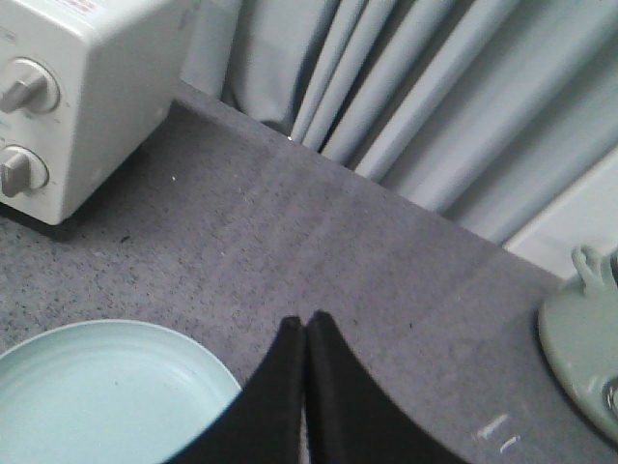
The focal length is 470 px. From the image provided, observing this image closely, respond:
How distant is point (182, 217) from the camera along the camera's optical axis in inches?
19.03

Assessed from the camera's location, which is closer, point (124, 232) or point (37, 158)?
point (37, 158)

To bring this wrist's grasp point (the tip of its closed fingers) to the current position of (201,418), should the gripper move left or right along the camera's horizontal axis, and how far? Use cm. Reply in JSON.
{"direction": "left", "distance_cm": 8.3}

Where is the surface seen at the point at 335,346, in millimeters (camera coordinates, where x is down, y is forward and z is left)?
(25, 95, -5)

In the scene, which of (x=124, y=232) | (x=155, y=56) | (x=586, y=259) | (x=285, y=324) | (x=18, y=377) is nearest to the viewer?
(x=285, y=324)

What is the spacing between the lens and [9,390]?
1.012ft

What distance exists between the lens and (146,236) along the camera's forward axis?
447 mm

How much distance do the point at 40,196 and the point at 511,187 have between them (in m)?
0.592

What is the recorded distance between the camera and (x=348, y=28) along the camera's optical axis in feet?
1.874

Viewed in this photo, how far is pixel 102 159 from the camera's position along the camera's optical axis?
0.394 meters

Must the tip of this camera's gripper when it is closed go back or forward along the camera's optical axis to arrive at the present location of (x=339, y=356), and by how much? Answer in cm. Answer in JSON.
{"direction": "back", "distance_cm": 2.7}

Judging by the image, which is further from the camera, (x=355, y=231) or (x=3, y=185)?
(x=355, y=231)

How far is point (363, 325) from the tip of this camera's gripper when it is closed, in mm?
388

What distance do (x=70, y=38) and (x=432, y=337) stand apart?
438 millimetres

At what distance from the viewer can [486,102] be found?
2.053 ft

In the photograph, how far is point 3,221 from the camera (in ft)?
1.294

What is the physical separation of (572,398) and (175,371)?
0.448 m

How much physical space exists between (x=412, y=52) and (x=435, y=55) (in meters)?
0.029

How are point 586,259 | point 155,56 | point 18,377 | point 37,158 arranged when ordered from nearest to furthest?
point 18,377, point 37,158, point 155,56, point 586,259

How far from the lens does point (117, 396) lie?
1.114 feet

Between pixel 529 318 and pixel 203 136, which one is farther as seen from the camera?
pixel 529 318

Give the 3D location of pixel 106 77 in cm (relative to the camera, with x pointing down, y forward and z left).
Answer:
(-9.6, 31.8, 13.8)

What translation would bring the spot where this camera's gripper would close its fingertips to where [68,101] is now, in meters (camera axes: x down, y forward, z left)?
(-0.108, 0.183, 0.155)

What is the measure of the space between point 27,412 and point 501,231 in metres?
0.622

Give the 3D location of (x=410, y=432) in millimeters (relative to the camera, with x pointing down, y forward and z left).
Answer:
(30, 67, -14)

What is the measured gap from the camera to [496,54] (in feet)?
1.961

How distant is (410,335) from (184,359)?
25.3 centimetres
